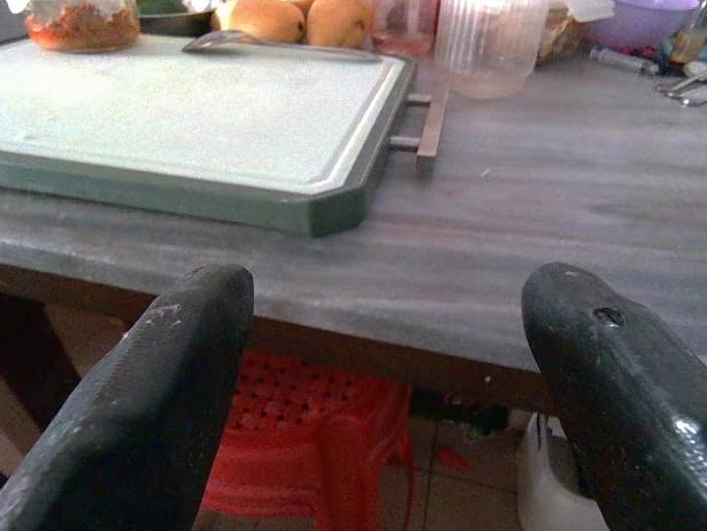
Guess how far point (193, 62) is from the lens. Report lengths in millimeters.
About 389 millimeters.

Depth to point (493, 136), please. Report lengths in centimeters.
About 33.2 centimeters.

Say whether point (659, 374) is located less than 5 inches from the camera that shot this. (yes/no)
Yes.

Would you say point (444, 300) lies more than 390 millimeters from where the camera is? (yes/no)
No.

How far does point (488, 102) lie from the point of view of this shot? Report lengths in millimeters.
About 388 millimeters.

